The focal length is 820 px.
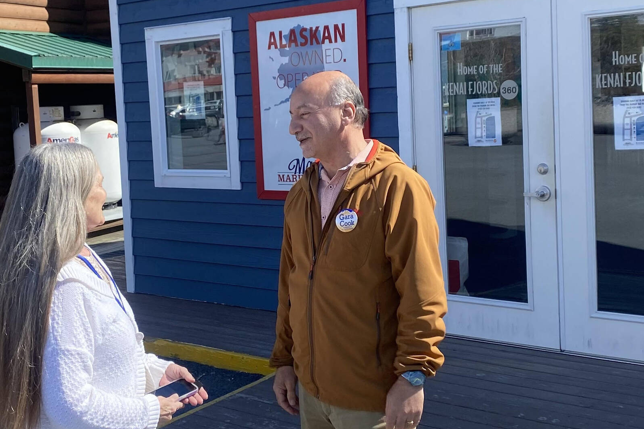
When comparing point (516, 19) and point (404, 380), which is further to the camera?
point (516, 19)

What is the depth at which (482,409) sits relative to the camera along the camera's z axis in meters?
4.28

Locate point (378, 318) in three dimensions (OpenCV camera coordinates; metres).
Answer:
(0.17, 0.31, 2.43)

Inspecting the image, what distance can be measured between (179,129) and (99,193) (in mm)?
5022

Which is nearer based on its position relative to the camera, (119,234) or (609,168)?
(609,168)

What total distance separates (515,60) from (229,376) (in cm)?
273

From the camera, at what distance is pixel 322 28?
5.98 m

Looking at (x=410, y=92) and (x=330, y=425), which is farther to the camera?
(x=410, y=92)

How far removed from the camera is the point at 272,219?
6.52m

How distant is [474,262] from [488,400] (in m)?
1.26

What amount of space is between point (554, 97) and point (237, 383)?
267 centimetres

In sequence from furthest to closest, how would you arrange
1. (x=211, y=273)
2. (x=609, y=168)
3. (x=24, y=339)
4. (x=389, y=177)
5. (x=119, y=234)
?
(x=119, y=234)
(x=211, y=273)
(x=609, y=168)
(x=389, y=177)
(x=24, y=339)

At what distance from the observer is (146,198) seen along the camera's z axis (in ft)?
24.4

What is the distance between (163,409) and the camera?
2212 mm

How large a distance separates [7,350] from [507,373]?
339 cm

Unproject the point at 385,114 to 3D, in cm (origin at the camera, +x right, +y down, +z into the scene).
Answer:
(44, -69, 573)

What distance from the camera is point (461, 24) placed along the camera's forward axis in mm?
5260

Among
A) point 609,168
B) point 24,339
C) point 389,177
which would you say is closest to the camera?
point 24,339

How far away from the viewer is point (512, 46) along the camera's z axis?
5097 millimetres

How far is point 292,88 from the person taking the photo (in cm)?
615

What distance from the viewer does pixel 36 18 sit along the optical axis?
11.8 metres

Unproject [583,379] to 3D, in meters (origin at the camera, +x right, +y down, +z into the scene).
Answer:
(1.47, 0.93, 4.60)

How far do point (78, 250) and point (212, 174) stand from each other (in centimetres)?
483
